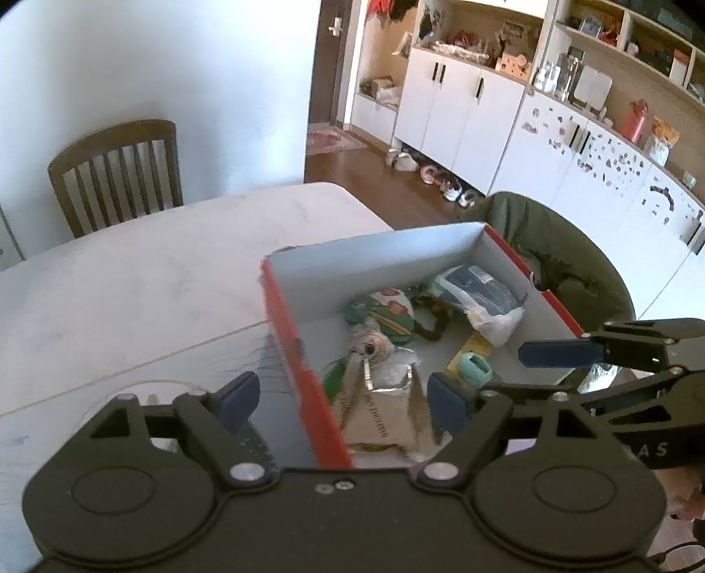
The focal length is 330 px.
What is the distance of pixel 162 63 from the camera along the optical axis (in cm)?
68.6

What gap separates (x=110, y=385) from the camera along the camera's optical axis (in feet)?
0.868

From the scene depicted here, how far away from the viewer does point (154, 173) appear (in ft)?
2.725

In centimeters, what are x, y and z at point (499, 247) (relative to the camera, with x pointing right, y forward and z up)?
(17.2, 34.7, 5.9)

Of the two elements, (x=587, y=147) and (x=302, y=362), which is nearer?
(x=302, y=362)

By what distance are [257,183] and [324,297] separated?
1.037 meters

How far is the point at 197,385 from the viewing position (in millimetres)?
288

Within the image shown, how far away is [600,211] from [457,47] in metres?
1.347

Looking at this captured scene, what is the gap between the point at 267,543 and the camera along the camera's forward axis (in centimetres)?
4.0

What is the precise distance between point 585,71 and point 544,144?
577mm

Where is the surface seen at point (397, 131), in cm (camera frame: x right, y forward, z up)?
(36.4, 223.2, 127.2)

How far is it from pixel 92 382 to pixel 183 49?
0.995 meters

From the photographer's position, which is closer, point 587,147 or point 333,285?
point 333,285

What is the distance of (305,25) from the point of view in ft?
2.712

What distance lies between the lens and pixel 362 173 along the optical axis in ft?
7.139

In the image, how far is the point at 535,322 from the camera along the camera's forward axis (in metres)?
0.316

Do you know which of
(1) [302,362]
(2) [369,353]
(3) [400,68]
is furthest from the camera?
(3) [400,68]

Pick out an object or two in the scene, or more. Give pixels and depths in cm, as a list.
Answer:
- green pouch (388, 313): 32.6 cm
- plastic bag (485, 304): 32.4 cm
- brown paper packet (379, 423): 25.5 cm
